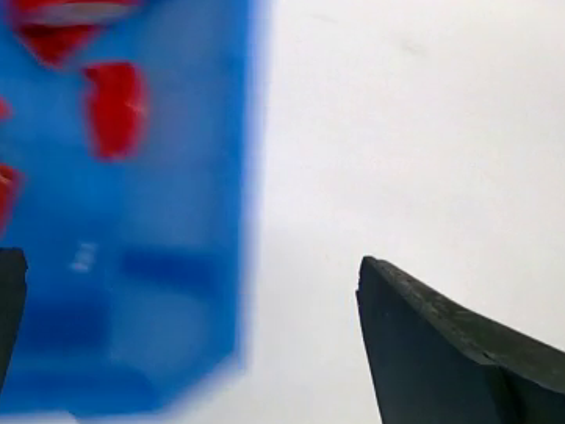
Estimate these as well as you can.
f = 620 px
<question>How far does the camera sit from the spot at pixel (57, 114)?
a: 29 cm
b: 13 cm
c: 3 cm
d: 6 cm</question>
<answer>a: 29 cm</answer>
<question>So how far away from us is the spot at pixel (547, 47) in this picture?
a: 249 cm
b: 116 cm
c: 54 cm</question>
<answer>c: 54 cm</answer>
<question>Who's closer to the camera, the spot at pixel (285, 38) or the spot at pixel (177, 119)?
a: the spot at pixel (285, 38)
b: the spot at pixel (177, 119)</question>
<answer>b: the spot at pixel (177, 119)</answer>
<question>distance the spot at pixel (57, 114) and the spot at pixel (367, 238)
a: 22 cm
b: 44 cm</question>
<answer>a: 22 cm</answer>
